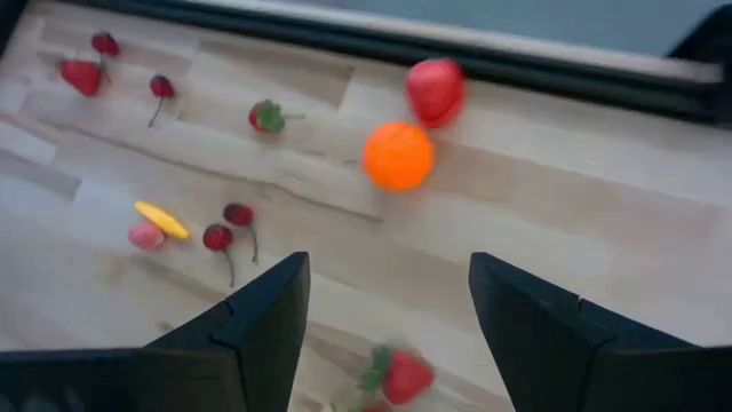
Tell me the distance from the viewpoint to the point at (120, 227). The depth is 356 mm.
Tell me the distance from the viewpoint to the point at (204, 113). The depth is 355 mm.
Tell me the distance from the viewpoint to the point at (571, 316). The depth is 67 mm.
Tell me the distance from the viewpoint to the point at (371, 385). The depth is 266 mm.
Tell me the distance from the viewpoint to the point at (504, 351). The depth is 87 mm.
